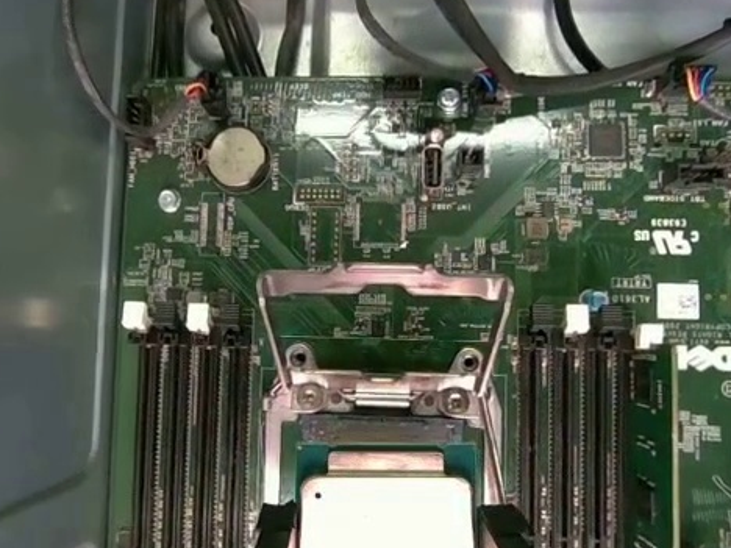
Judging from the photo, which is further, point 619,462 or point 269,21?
point 269,21

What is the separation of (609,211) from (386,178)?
7.4cm

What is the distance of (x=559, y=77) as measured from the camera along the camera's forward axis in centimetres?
20.1

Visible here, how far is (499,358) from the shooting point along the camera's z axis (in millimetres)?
200

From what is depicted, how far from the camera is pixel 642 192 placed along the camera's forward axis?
0.670 feet

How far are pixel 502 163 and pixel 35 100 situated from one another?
0.14 m

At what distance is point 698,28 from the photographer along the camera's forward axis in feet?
0.73

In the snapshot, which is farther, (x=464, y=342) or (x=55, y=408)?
(x=464, y=342)

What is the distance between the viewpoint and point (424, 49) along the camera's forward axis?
22.6 cm

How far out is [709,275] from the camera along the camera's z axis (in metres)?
0.20

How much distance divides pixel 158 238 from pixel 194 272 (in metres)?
0.02

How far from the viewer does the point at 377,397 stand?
191mm

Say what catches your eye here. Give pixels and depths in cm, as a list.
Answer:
- cpu cover (381,284): 20.3 cm

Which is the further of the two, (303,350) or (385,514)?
(303,350)

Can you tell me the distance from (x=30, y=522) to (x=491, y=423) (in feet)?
0.44

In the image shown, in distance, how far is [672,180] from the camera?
0.20 meters

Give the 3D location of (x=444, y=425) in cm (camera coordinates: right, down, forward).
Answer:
(2.0, 3.9, 15.8)

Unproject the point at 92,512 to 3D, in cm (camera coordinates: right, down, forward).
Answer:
(-8.8, 7.7, 19.4)
